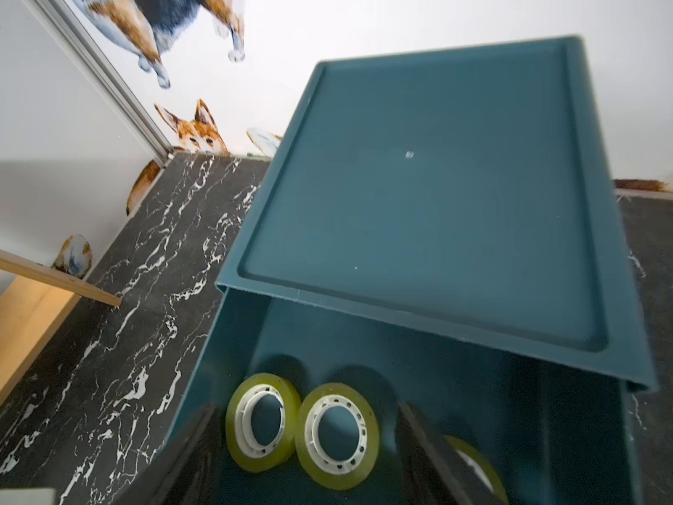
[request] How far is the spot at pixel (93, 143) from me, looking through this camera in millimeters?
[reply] 516 mm
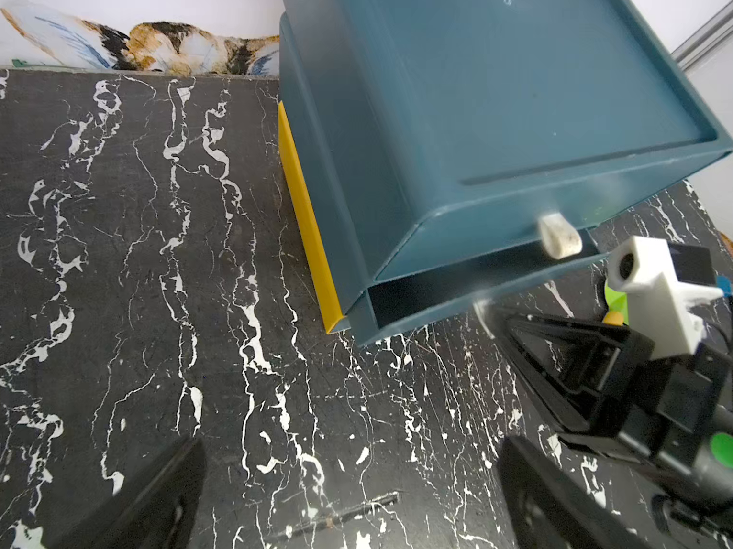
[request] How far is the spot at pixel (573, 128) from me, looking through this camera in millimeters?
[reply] 147 mm
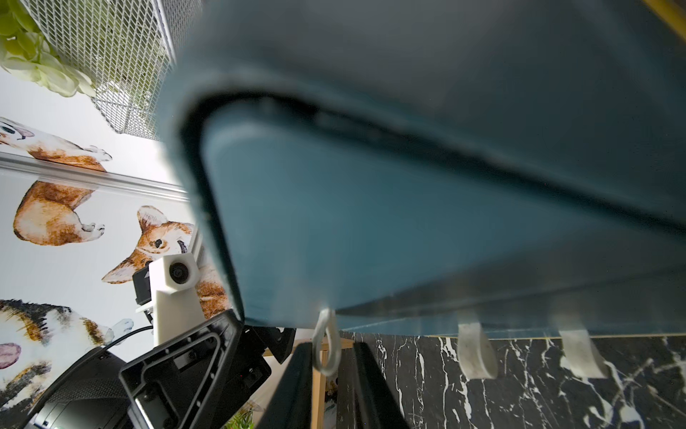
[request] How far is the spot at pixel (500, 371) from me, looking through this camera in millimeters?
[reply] 216 mm
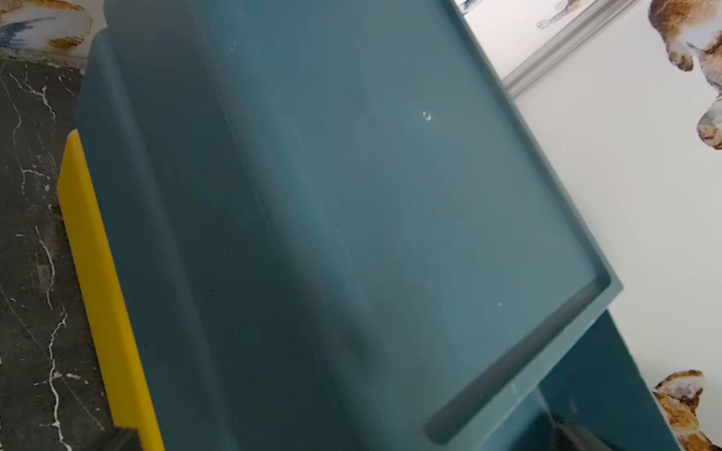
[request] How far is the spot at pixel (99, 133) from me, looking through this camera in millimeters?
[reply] 206 mm
